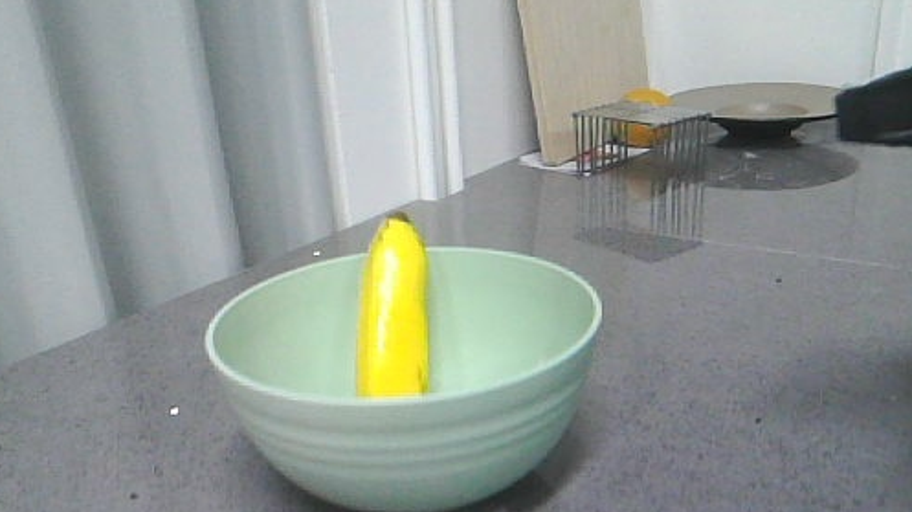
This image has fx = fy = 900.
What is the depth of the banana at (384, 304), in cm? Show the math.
Real span ≈ 3.7 cm
Endpoints: (360, 304), (426, 304)
Span in the image = 426 - 360 = 66 px
Distance = focal length * real span / span in the image = 900 * 3.7 / 66 = 50.5 cm
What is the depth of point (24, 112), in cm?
64.4
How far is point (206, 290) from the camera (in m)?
0.760
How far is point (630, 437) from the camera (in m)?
0.527
